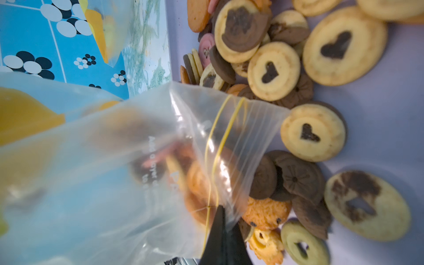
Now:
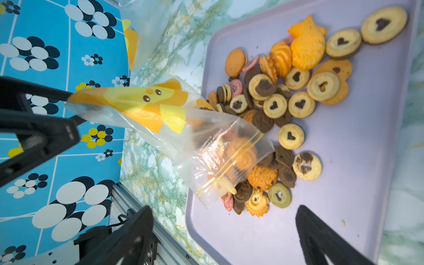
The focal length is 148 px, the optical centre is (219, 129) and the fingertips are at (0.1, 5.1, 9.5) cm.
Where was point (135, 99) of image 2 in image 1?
out of view
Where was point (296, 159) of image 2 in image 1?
[331, 186]
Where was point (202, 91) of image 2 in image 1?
[172, 70]
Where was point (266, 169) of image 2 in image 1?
[268, 198]
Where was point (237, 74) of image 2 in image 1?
[205, 24]
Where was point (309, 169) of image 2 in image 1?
[371, 215]
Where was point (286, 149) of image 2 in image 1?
[303, 161]
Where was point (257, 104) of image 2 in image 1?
[241, 73]
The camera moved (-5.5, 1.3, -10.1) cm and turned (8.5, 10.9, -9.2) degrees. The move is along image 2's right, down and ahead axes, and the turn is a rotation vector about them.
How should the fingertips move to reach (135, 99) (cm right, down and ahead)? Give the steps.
Match in image 1: out of view, so can't triangulate
Depth ≈ 14.4 cm
Right of the camera = (x - centre x) * depth / focal length = (135 - 219) * 14.4 / 148 = -8.2 cm
Down from the camera = (y - centre y) * depth / focal length = (99 - 129) * 14.4 / 148 = -2.9 cm
Offset = (right, down, depth) - fingertips = (-8.2, -2.9, 14.4) - (0.1, 5.1, 9.5) = (-8.3, -8.0, 4.9) cm
Between the fingers? no
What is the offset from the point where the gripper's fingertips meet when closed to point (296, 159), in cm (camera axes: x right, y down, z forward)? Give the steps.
Match in image 1: (331, 186)
Lens distortion: small
Without the rotation = (331, 186) rotated by (-8.5, -10.9, 9.2) degrees = (287, 220)
Shift in y = 220 - 159 = 61 px
Pixels from centre = 220 - 129 = 91 px
Depth = (focal length * move down - pixels from centre * move ahead) / shift = (148 * 1.3 - 91 * (-10.1)) / 61 = (192.4 - (-919.1)) / 61 = 1111.5 / 61 = 18.2 cm
Right of the camera ≈ 9.3 cm
Down from the camera ≈ 3.5 cm
Offset = (right, down, depth) - fingertips = (9.3, 3.5, 18.2) - (0.1, 5.1, 9.5) = (9.2, -1.6, 8.7) cm
Between the fingers? no
